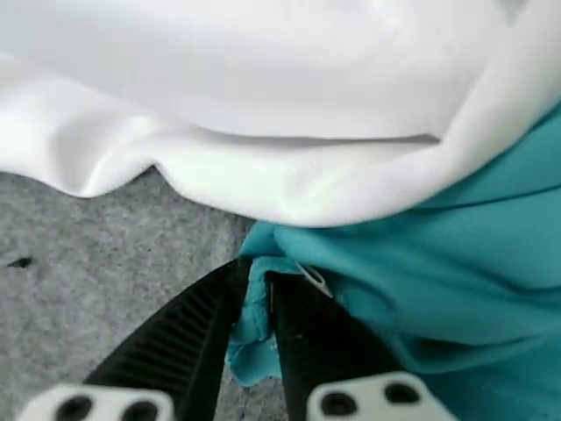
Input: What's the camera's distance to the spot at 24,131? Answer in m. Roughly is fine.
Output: 0.11 meters
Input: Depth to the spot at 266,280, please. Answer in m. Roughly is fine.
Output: 0.12 meters
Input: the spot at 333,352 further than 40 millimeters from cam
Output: yep
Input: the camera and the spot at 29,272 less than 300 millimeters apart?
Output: yep
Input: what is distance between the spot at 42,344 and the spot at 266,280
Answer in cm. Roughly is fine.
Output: 8 centimeters
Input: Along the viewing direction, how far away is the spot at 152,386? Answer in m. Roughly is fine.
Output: 0.08 meters
